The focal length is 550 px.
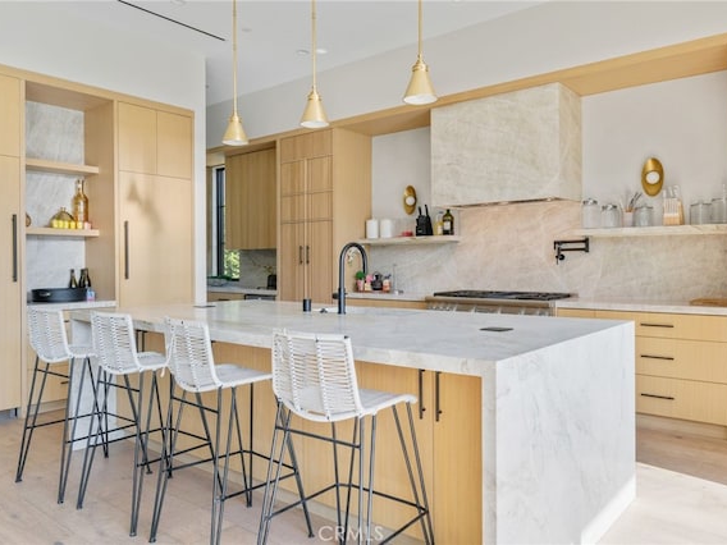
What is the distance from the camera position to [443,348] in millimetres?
1830

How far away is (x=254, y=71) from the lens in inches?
227

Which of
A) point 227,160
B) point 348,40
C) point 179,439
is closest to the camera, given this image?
point 179,439

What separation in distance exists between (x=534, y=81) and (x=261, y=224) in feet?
12.2

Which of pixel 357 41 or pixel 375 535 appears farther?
pixel 357 41

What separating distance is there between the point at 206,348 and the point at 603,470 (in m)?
1.72

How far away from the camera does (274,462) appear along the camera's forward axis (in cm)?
269

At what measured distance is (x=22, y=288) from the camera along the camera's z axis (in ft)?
14.1

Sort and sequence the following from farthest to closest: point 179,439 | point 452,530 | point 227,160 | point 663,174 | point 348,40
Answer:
point 227,160 → point 348,40 → point 663,174 → point 179,439 → point 452,530

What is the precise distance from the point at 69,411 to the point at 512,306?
3.12 m

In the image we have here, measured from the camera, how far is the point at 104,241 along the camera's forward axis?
4.99m

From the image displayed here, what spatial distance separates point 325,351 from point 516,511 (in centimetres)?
77

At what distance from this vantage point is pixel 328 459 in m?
2.50

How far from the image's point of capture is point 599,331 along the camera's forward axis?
7.46 feet

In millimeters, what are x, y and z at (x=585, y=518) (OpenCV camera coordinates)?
(862, 956, 2133)

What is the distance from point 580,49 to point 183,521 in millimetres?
3977

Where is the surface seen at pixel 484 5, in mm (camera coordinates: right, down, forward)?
(935, -2060, 4259)

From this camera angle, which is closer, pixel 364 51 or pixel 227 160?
pixel 364 51

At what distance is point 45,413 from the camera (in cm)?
444

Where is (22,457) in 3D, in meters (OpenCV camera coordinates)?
(-1.91, 1.04, 3.15)

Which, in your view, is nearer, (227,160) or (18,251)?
(18,251)

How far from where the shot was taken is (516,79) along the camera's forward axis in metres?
4.36

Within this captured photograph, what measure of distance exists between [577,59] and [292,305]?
2.75 m
